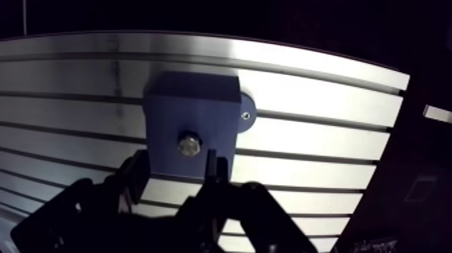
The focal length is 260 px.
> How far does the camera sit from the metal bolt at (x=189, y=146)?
20.1 centimeters
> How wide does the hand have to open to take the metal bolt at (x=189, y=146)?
1.8 centimeters
